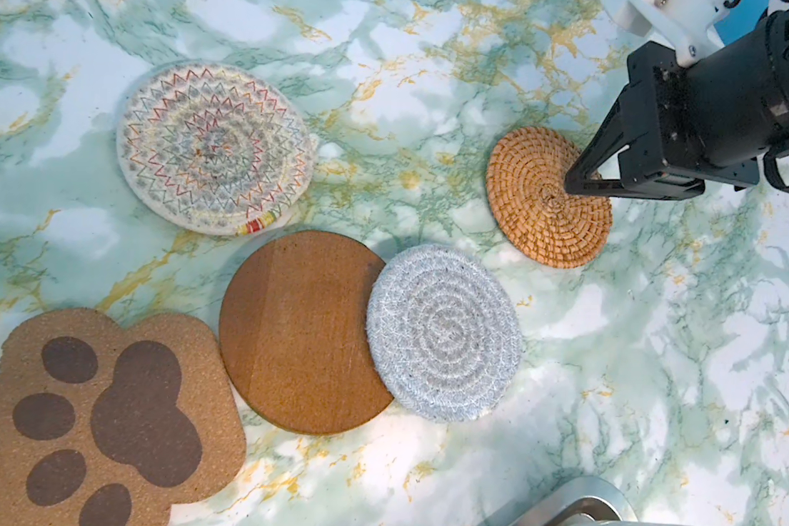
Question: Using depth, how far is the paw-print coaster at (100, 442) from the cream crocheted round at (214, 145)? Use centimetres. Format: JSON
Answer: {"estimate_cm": 16.4}

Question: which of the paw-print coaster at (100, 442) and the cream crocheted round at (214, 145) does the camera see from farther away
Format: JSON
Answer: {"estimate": "cream crocheted round"}

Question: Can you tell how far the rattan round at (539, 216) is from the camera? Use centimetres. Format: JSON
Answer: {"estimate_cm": 34.5}

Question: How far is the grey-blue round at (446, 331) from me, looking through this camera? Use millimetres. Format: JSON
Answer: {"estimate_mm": 291}

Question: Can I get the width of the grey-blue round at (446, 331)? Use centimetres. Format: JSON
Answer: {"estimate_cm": 10.3}

